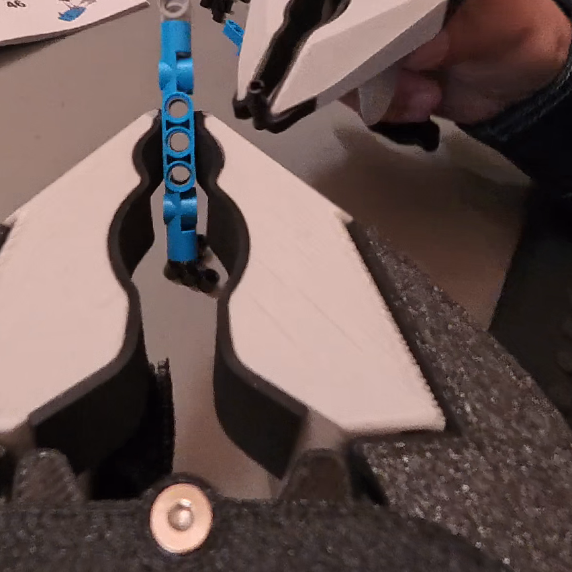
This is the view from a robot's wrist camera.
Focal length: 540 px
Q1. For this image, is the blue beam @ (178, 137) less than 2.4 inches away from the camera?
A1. nope

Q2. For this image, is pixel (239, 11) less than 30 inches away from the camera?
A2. yep

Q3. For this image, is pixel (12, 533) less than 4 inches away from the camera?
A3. yep

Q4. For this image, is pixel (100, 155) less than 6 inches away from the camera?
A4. yep

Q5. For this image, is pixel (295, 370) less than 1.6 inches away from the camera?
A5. nope

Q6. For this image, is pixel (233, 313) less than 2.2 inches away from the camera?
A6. nope

